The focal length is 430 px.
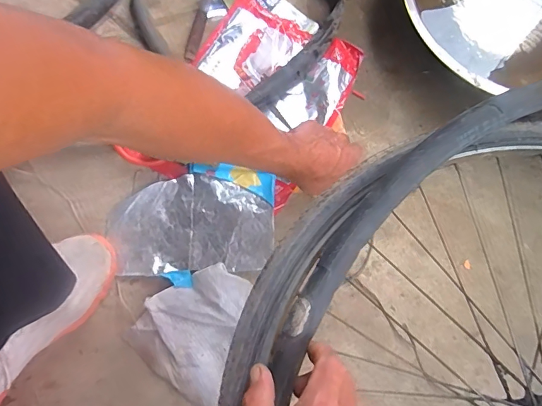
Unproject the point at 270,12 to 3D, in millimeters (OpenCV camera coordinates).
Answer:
(-1, -309, 676)

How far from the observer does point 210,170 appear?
61.5 cm

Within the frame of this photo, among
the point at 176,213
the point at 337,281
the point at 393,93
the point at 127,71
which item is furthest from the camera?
the point at 393,93

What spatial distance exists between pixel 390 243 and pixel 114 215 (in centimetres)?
37.6

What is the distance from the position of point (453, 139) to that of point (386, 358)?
12.27 inches

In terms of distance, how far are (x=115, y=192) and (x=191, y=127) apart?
0.342 m

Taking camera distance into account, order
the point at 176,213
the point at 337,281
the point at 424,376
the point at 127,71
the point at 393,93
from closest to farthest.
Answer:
the point at 127,71
the point at 337,281
the point at 424,376
the point at 176,213
the point at 393,93

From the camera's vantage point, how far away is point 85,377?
57.8 cm

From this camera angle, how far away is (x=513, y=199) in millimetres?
617

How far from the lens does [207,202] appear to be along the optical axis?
23.84 inches

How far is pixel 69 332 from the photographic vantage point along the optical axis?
59.6cm

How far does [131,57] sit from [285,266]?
0.230m

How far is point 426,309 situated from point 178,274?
0.329 meters

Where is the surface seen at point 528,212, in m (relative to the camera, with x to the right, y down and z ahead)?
(0.385, 0.015, 0.613)

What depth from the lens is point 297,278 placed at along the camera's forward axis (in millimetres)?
417

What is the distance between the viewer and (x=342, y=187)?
417 millimetres

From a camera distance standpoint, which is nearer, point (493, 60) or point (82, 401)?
point (82, 401)

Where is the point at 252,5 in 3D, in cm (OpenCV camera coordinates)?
(-2.9, -31.5, 66.9)

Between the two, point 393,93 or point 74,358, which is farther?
point 393,93

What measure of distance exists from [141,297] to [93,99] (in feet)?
1.284

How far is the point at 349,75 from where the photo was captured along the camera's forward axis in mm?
664

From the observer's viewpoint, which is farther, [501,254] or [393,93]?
[393,93]

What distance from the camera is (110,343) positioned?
1.909ft
